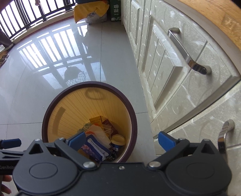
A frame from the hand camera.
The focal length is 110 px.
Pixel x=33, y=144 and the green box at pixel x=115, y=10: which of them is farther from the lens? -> The green box at pixel x=115, y=10
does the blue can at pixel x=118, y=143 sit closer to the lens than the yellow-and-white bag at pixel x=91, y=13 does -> Yes
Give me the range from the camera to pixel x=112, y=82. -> 614 millimeters
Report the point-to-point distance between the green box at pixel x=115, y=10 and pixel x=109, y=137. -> 1151 millimeters
